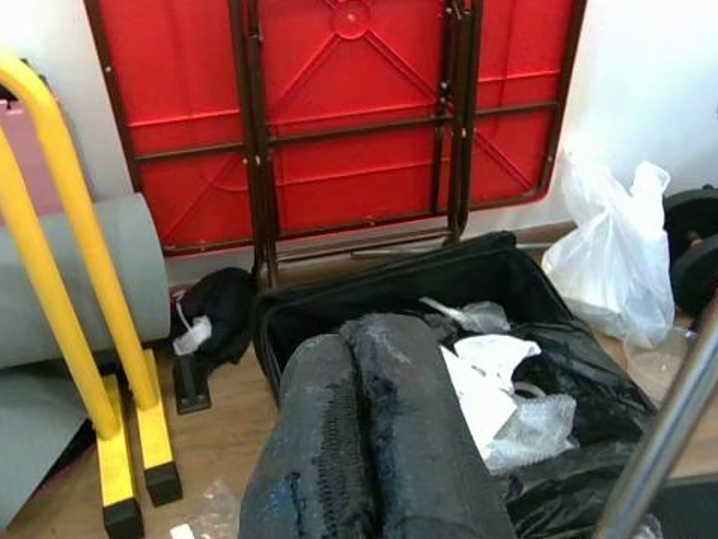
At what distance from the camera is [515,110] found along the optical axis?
1226 millimetres

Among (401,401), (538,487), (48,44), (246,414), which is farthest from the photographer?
(246,414)

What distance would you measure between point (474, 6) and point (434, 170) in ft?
1.072

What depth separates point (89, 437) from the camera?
43.74 inches

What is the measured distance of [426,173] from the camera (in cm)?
125.4

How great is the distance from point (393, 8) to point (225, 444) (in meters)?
0.834

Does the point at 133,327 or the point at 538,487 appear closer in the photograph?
the point at 538,487

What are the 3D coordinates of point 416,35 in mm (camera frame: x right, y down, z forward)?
(102, -418, 1079)

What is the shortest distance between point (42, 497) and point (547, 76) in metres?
1.209

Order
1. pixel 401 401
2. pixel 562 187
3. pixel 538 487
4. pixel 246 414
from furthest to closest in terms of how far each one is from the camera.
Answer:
pixel 562 187
pixel 246 414
pixel 538 487
pixel 401 401

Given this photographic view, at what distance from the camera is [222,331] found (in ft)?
4.106

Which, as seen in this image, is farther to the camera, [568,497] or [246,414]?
[246,414]

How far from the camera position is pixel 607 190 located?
4.260 ft

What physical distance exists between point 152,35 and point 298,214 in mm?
439

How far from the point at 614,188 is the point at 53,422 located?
1168 mm

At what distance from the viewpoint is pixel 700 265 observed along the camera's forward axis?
126.5 centimetres

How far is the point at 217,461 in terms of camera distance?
1.092 metres

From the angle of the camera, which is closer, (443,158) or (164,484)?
(164,484)

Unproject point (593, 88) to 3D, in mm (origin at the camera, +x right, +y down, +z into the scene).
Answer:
(499, -387, 1314)

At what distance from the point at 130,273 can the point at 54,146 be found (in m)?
0.278

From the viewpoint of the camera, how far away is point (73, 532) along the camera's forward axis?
3.227 feet

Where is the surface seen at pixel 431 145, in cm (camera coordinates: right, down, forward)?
(14.4, -24.8, 121.8)

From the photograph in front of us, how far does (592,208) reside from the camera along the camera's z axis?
131.9 cm
